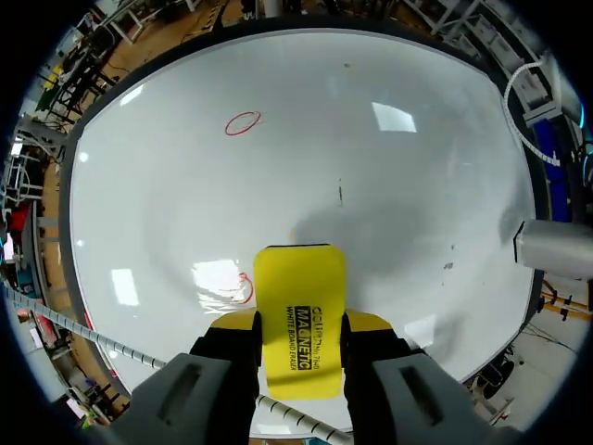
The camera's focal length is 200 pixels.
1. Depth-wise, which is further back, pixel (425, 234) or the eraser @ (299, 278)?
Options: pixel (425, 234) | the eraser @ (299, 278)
pixel (425, 234)
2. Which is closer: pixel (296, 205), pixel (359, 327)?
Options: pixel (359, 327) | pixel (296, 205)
pixel (359, 327)
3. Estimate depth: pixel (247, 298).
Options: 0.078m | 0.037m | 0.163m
0.163m
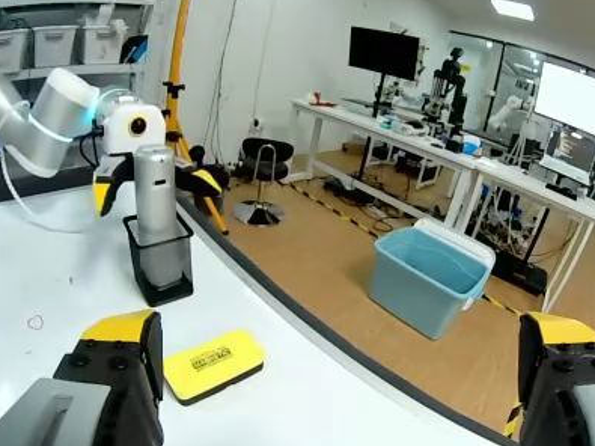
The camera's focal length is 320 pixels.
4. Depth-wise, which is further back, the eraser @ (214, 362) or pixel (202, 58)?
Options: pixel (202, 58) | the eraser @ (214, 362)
pixel (202, 58)
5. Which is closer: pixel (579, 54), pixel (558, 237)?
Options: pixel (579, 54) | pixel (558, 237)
pixel (558, 237)
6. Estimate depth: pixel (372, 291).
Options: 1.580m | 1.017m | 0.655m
1.580m
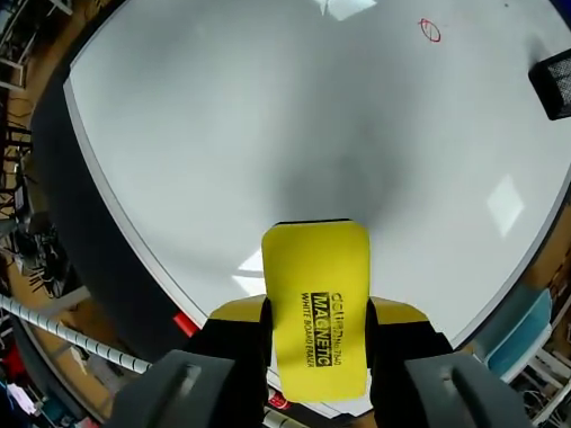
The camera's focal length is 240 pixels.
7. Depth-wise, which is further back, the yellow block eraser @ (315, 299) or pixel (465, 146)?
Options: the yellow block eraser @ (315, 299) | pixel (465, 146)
pixel (465, 146)
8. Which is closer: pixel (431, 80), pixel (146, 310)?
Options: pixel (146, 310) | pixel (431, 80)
pixel (431, 80)
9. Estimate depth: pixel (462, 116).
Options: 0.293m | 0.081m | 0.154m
0.154m
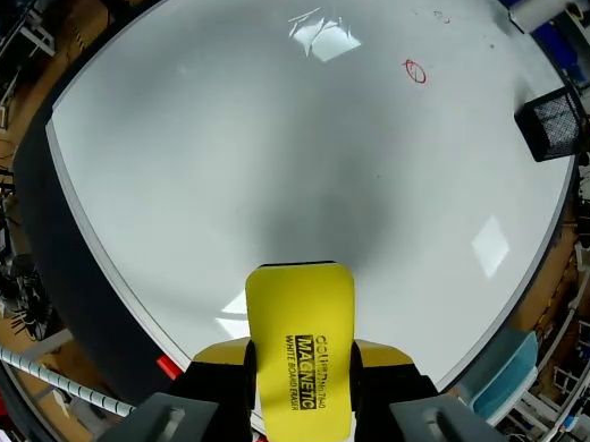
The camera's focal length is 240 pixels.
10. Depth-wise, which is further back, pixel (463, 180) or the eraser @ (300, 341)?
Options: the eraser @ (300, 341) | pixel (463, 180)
pixel (463, 180)
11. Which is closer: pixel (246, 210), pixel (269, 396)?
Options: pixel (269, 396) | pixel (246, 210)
pixel (269, 396)
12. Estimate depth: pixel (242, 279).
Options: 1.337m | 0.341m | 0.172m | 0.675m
0.172m
